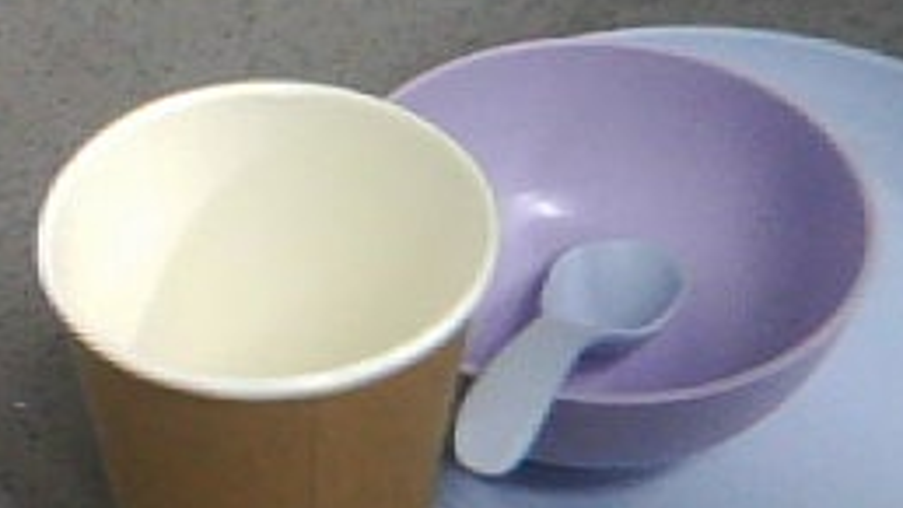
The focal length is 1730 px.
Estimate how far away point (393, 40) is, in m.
0.581
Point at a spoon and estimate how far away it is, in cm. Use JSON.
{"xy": [610, 289], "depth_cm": 47.4}
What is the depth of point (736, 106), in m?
0.470
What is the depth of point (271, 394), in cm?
31.3
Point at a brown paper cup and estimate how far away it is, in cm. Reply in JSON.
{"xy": [267, 254], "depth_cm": 38.0}
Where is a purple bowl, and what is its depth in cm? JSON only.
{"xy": [603, 141], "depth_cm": 48.6}
